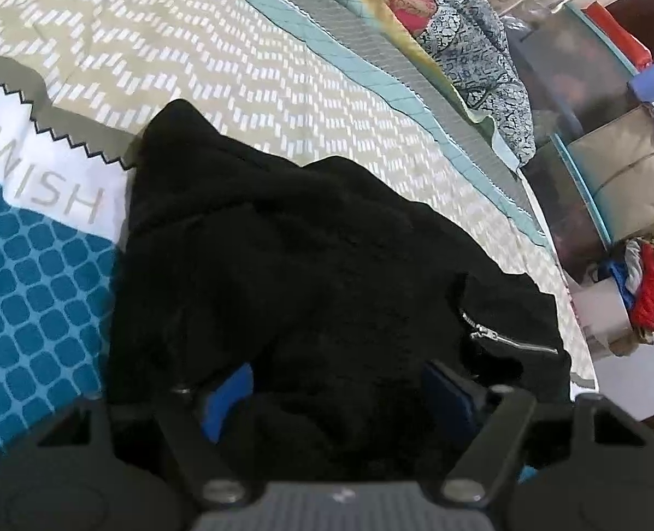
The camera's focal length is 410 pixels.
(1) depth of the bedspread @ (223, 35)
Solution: About 28 centimeters from the camera.
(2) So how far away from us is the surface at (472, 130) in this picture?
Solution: 76 centimeters or so.
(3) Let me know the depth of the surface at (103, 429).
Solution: Roughly 7 centimeters.
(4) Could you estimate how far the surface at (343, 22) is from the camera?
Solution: Approximately 50 centimeters.
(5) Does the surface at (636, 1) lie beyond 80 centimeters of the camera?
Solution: Yes.
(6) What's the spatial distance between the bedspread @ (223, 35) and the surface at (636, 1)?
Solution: ~195 centimeters
